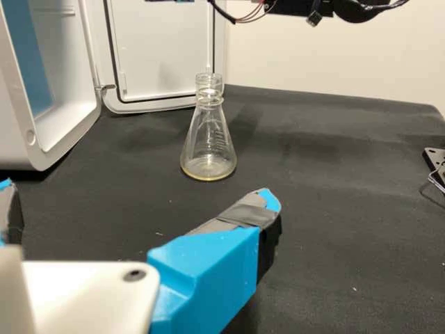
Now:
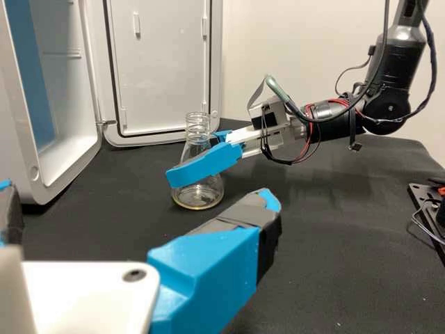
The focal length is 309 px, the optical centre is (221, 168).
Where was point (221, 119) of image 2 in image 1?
[226, 85]
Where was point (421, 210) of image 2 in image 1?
[436, 172]
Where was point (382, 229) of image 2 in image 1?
[396, 194]
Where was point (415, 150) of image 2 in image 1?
[428, 114]
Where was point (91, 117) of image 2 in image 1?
[89, 82]
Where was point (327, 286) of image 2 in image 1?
[340, 251]
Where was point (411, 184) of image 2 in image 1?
[427, 149]
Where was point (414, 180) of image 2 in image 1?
[430, 145]
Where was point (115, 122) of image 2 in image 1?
[115, 86]
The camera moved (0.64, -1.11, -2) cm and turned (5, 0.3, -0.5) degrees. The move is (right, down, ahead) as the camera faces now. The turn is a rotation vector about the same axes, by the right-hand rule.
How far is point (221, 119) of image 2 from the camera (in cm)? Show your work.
Match in image 1: (226, 85)
Lens distortion: small
Corrected for the turn = (226, 85) rotated by (-5, -0.3, 0.5) degrees = (225, 113)
Parallax in y = 113 − 119 = -6 px, too small to triangulate
Estimated depth ≈ 86.7 cm
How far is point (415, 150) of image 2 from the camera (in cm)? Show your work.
Match in image 1: (428, 114)
Lens distortion: small
Corrected for the turn = (428, 114) rotated by (-5, -0.3, 0.5) degrees = (424, 143)
Parallax in x = 424 − 415 = 9 px, too small to triangulate
Estimated depth ≈ 71.4 cm
